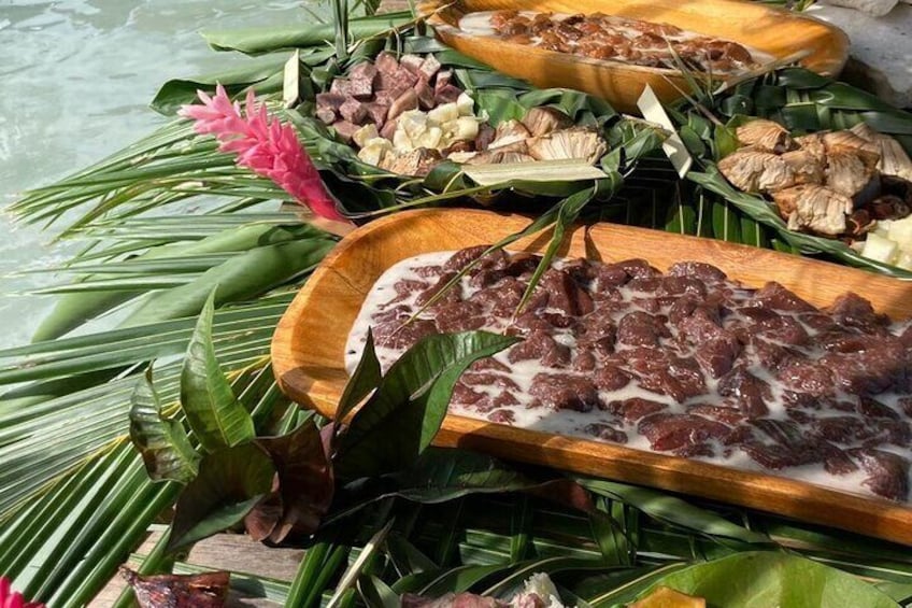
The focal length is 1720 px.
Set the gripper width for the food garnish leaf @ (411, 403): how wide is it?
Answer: approximately 4.0 cm
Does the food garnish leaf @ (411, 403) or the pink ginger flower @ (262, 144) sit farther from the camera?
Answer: the pink ginger flower
